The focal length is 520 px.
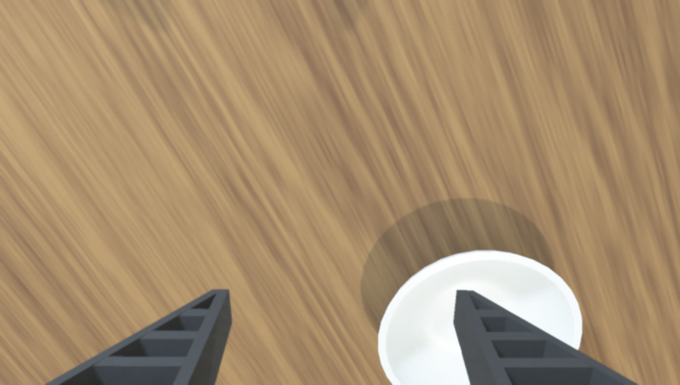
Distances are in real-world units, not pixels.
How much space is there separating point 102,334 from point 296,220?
108mm

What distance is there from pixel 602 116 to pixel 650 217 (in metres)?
0.051

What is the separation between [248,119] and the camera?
0.655ft

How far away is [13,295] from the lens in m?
0.231

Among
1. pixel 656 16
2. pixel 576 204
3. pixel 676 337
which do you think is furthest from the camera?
pixel 676 337

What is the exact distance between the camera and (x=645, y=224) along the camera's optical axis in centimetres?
21.7

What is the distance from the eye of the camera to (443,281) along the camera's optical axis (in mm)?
223

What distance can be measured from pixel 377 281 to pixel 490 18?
0.116 m

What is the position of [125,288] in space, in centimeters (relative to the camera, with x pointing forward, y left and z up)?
(22.9, 9.5, -4.2)

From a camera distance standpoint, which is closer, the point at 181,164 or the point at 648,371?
the point at 181,164

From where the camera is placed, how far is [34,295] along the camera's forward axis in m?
0.231

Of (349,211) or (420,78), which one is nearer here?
(420,78)

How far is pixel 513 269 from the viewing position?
0.703 feet

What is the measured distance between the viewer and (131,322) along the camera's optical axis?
0.236 meters

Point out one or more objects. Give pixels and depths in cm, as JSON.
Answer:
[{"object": "bowl", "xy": [430, 307], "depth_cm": 22.8}]

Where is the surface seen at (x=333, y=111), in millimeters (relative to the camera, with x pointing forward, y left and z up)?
(198, 2, 31)

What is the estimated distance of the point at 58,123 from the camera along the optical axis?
7.89 inches
